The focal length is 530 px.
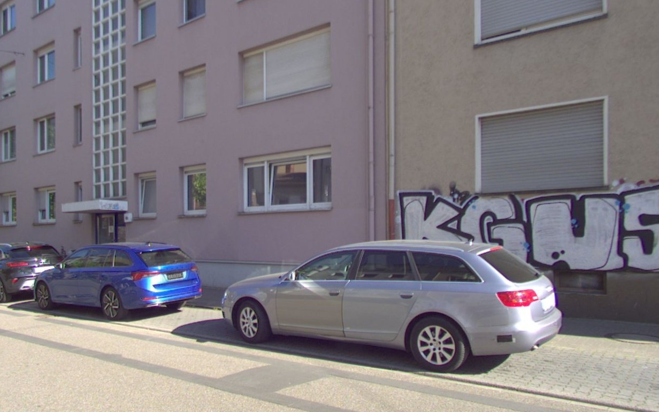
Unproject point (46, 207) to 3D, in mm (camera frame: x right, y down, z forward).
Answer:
(-11307, 30, 20065)

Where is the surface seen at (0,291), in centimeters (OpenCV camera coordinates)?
(-831, 208, 1241)

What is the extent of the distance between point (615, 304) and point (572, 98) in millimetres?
3407

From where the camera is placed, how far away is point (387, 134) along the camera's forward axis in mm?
11641

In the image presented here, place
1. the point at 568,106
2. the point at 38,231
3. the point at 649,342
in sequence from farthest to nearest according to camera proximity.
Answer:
1. the point at 38,231
2. the point at 568,106
3. the point at 649,342

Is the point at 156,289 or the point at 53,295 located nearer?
the point at 156,289

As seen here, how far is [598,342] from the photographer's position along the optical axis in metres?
7.83

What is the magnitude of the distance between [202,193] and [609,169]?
1120cm

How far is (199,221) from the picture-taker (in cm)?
1472

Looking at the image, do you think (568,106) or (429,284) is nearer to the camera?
(429,284)

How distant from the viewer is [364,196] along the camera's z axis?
1181 centimetres

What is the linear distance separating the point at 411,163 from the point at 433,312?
5.40 m

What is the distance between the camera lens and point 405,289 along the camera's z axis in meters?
6.51

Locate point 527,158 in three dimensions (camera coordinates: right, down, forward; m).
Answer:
(3.48, -0.82, 10.22)

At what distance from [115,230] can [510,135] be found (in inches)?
499

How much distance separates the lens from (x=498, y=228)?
10.4 metres

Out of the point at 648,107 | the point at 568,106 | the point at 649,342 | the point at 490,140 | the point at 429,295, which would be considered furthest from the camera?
the point at 490,140

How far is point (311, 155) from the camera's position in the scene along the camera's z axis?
42.2ft

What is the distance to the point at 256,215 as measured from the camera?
13.5 metres

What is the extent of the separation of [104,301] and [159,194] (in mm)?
6212

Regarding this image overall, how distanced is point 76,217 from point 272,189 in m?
9.28

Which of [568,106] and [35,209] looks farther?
[35,209]

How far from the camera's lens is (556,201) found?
9853mm
